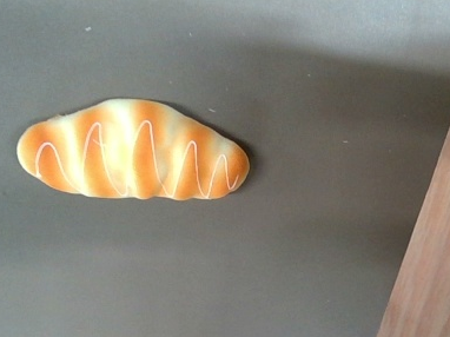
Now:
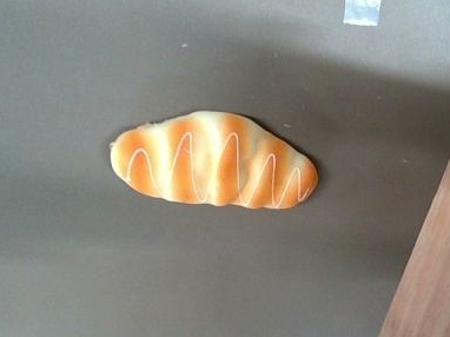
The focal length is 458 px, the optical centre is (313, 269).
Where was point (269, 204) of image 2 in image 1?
[197, 194]
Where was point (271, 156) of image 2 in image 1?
[192, 143]
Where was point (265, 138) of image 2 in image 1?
[184, 124]
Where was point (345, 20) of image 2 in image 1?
out of view
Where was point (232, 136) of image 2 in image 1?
[145, 124]
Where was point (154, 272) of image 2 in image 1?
[89, 273]
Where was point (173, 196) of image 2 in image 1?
[91, 191]
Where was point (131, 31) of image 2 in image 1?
[25, 14]
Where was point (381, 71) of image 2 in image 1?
[308, 46]
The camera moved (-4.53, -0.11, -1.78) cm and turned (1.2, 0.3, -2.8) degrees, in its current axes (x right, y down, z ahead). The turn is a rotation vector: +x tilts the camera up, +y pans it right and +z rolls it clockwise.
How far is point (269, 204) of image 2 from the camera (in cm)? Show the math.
Match in image 1: (197, 194)
Lens distortion: small
With the camera's turn undone = (197, 194) rotated by (-1.2, -0.3, 2.8) degrees = (198, 198)
Disparity in x = 198 - 269 = -71 px
Pixels from centre = 198 - 313 = -115 px
Depth = (focal length * move right - pixels from centre * move ahead) / disparity = (458 * (-4.53) - (-115) * (-1.78)) / (-71) = (-2074.74 - 204.7) / (-71) = -2279.44 / (-71) = 32.1 cm
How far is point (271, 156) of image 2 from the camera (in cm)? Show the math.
Match in image 1: (192, 143)
Lens distortion: small
With the camera's turn undone = (192, 143) rotated by (-1.2, -0.3, 2.8) degrees = (196, 147)
Disparity in x = 196 - 271 = -75 px
Pixels from centre = 196 - 313 = -117 px
Depth = (focal length * move right - pixels from centre * move ahead) / disparity = (458 * (-4.53) - (-117) * (-1.78)) / (-75) = (-2074.74 - 208.26) / (-75) = -2283 / (-75) = 30.4 cm
